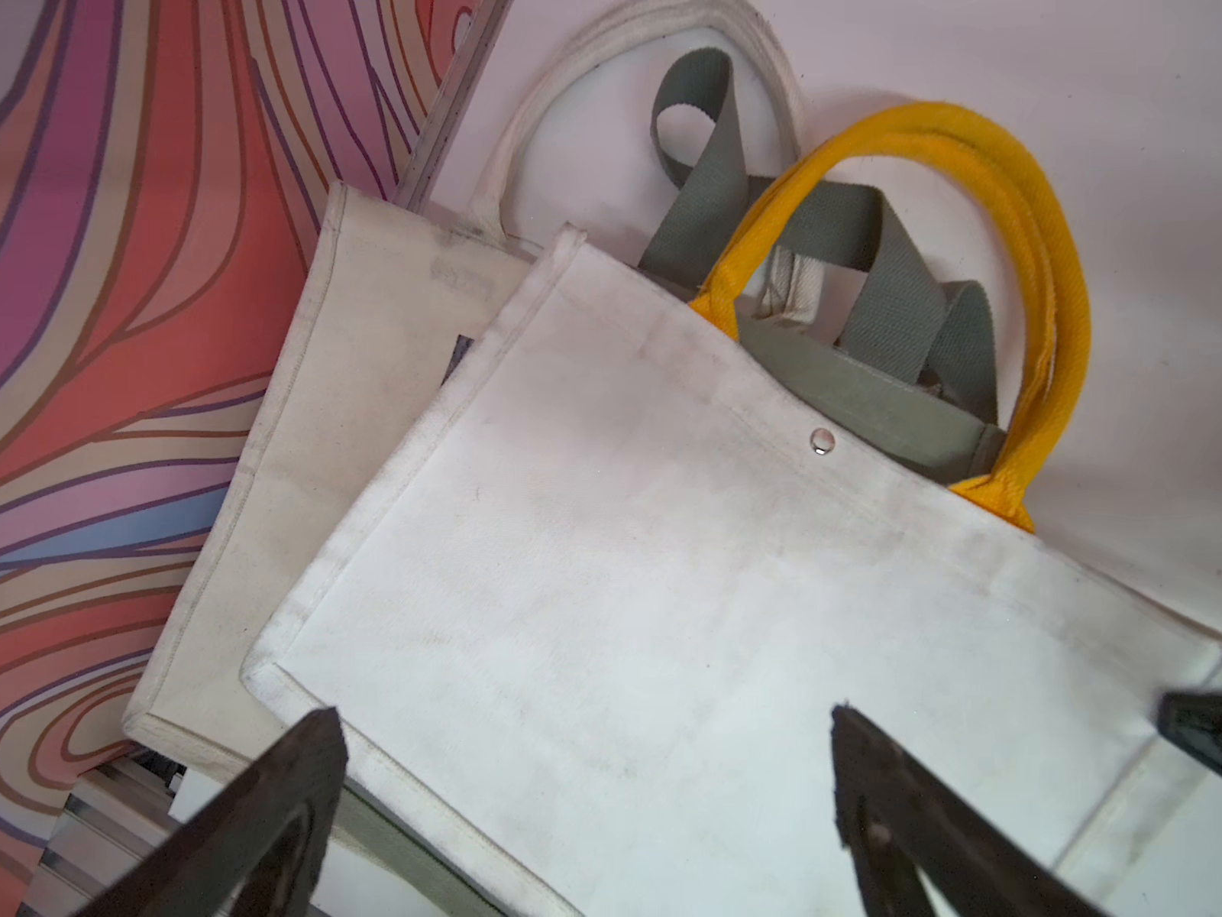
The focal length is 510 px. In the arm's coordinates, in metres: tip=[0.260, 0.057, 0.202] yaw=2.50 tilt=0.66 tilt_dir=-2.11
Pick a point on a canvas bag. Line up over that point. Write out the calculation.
Canvas bag: at (635, 634)
Going straight down, the gripper lands at: (604, 636)
Offset right in the picture ≈ 0.013 m
Offset up in the picture ≈ 0.001 m
Picture right, in the arm's axes = (cos(yaw), sin(yaw)) = (cos(2.50), sin(2.50)) = (-0.801, 0.598)
Picture up, in the arm's axes = (-sin(yaw), cos(yaw)) = (-0.598, -0.801)
Move = offset right * picture right + offset up * picture up = 0.013 * (-0.801, 0.598) + 0.001 * (-0.598, -0.801) = (-0.011, 0.007) m
New position = tip + move = (0.260, 0.057) + (-0.011, 0.007) = (0.249, 0.064) m
Distance to move = sqrt((-0.011)^2 + 0.007^2) = 0.013 m
Lined up before the move (within 0.02 m)? 0.013 < 0.02, so yes
